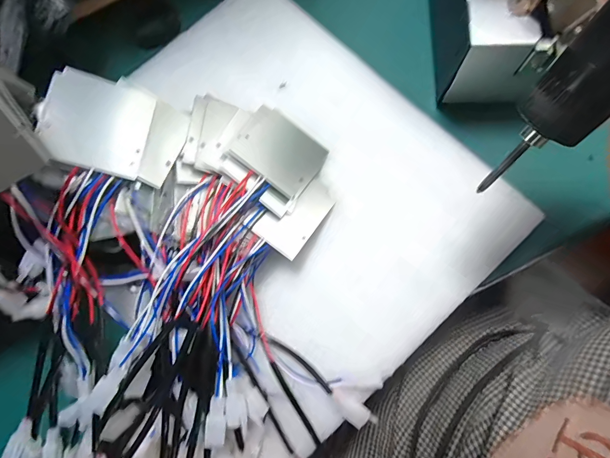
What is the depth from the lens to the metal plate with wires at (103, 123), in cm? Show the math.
Opposite edges: (37, 107), (147, 136)
Real size across the view ≈ 7.8 cm
Apparent size = √((147 - 37)² + (136 - 107)²) = 114 px
Focal length ≈ 370 px
Distance = focal length × real size / apparent size = 370 × 7.8 / 114 = 25.3 cm
